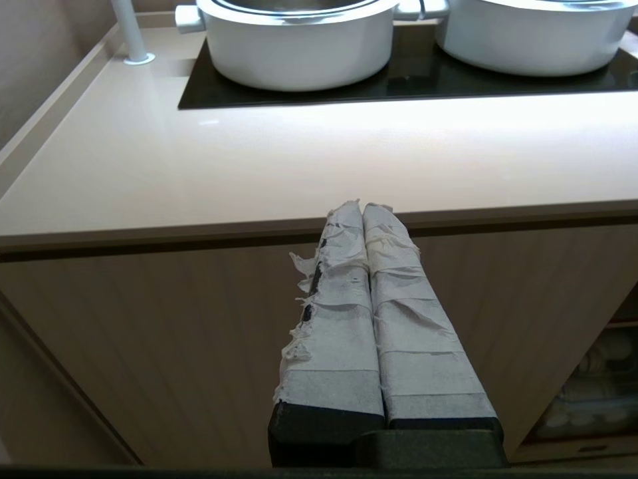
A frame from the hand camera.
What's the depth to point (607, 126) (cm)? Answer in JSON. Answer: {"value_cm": 62.2}
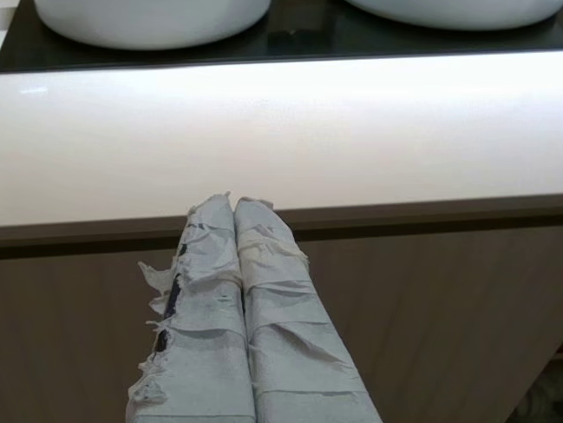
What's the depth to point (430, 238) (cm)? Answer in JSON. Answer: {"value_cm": 55.1}
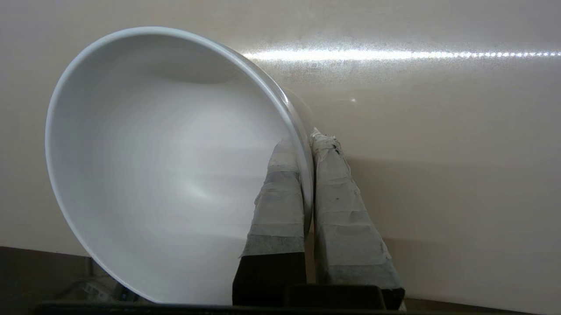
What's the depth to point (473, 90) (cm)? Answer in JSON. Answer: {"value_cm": 16.8}
